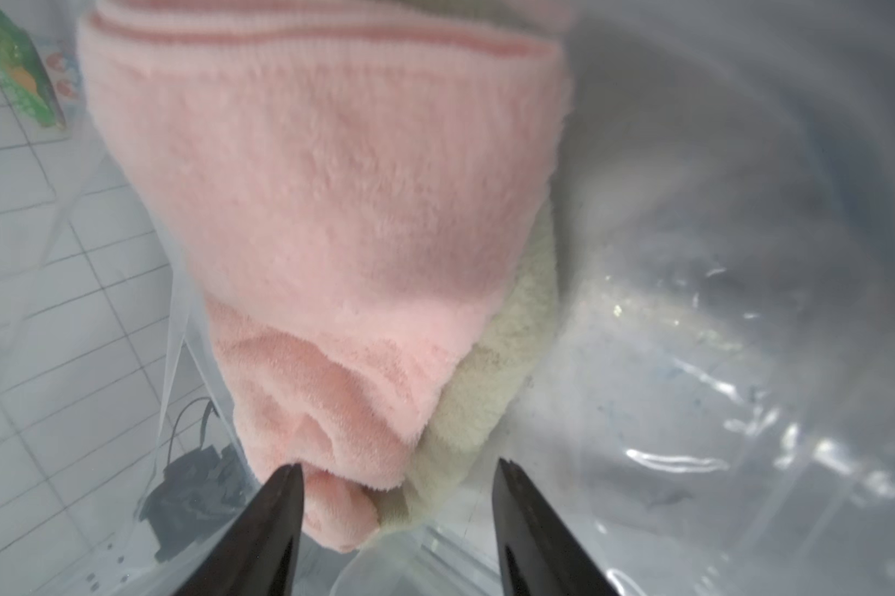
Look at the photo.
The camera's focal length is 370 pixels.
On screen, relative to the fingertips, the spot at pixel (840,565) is lower.
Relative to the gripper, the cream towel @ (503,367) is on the right.
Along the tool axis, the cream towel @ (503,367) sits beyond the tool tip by 4 cm.
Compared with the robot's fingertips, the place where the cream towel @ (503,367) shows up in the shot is higher.
